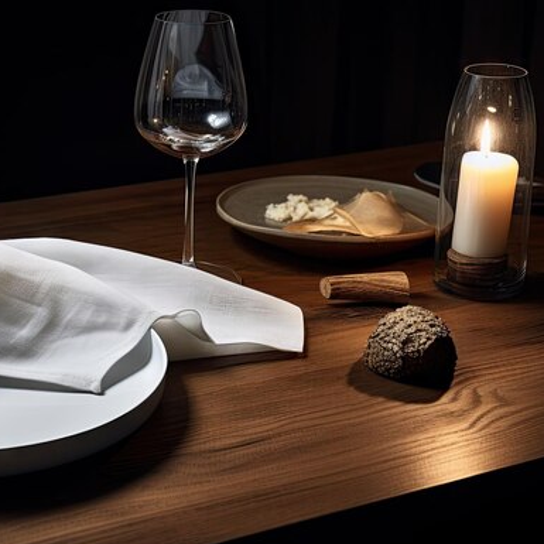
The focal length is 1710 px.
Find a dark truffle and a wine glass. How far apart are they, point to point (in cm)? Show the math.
Dark truffle: at (411, 348), depth ~ 131.7 cm
Wine glass: at (191, 98), depth ~ 143.0 cm
Difference across the image ~ 26.5 cm
Depth difference = 143.0 - 131.7 = 11.3 cm
Total distance = sqrt(difference across the image**2 + depth difference**2) = sqrt(26.5**2 + 11.3**2) = 28.8 cm
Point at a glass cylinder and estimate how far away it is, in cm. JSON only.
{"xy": [485, 185], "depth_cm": 146.5}
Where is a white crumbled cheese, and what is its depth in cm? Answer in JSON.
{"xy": [300, 209], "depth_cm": 162.2}
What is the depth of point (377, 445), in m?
1.247
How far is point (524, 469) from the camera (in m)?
1.232
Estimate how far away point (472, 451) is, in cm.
124.3
